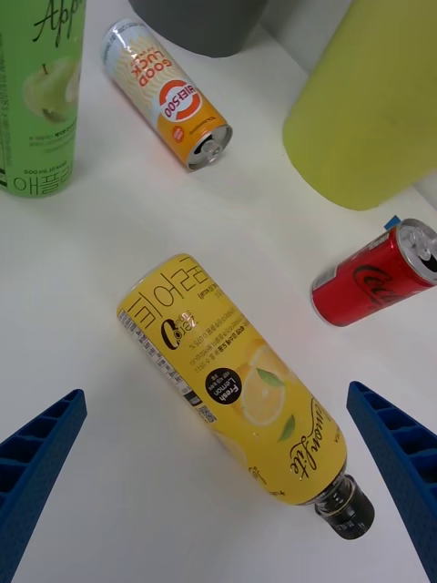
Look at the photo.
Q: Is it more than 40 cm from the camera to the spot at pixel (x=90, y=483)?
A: nope
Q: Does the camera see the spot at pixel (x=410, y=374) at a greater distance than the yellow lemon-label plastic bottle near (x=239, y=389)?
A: yep
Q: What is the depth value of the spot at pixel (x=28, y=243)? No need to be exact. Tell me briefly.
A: Estimated at 25 cm.
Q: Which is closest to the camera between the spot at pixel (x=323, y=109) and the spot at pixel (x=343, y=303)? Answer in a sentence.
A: The spot at pixel (x=343, y=303) is nearer.
